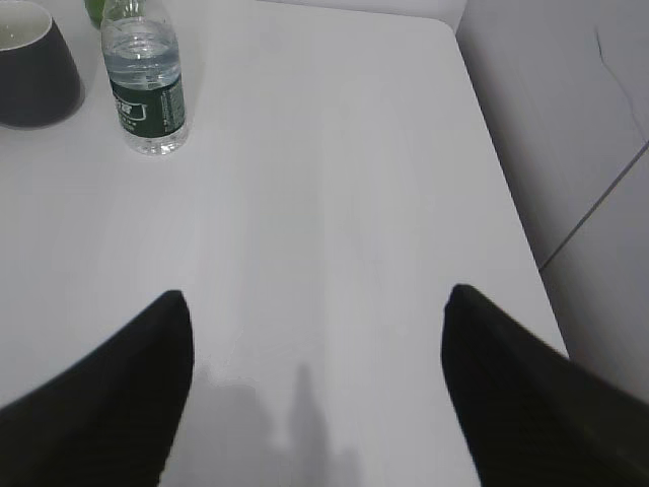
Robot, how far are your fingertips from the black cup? 0.41 m
